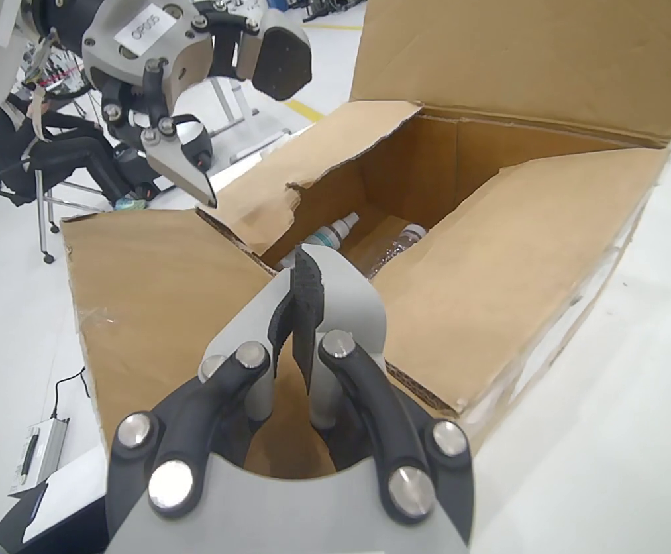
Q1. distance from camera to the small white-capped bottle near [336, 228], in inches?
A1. about 15.4 in

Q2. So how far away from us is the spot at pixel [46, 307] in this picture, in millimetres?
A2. about 1549 mm

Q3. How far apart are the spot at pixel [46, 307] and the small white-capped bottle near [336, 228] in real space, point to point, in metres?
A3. about 1.982 m

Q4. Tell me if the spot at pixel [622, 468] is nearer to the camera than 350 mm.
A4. yes

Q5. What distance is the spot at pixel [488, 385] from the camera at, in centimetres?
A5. about 14.7 cm

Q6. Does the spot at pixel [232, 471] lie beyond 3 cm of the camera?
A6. yes

